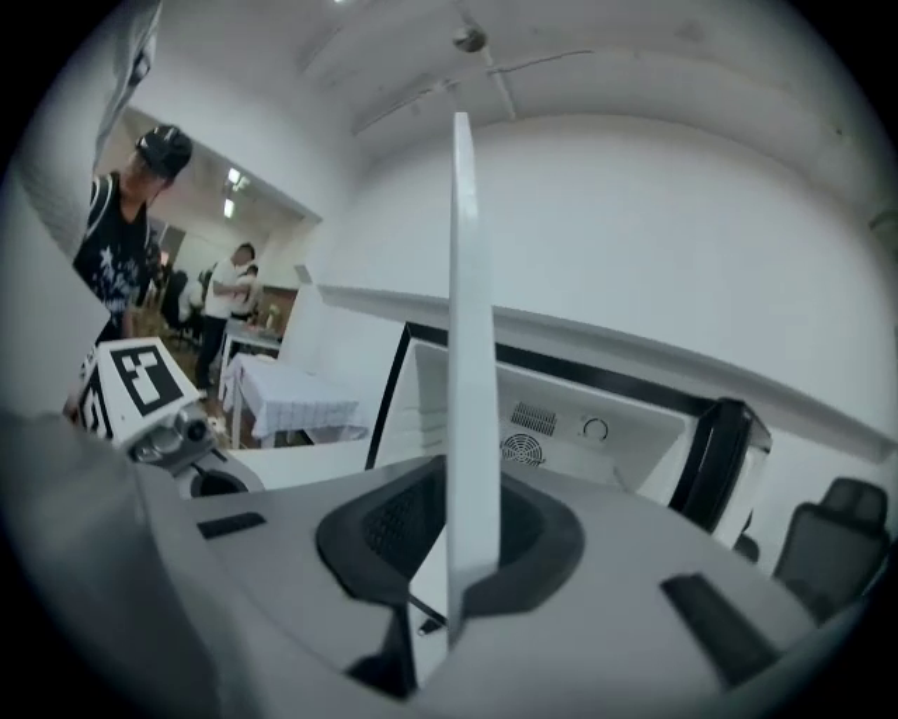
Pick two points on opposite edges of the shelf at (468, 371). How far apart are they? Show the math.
Actual span ≈ 1.7 cm
Endpoints: (448, 371), (496, 371)
Apparent span = 496 - 448 = 48 px
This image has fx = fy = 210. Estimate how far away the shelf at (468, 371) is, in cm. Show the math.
Distance = focal length · actual span / apparent span = 210 · 1.7 / 48 = 7.4 cm
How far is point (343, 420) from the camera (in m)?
1.321
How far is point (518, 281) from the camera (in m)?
0.956
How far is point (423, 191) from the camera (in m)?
1.539
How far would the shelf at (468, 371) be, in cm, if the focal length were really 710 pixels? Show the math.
Distance = focal length · actual span / apparent span = 710 · 1.7 / 48 = 25.1 cm
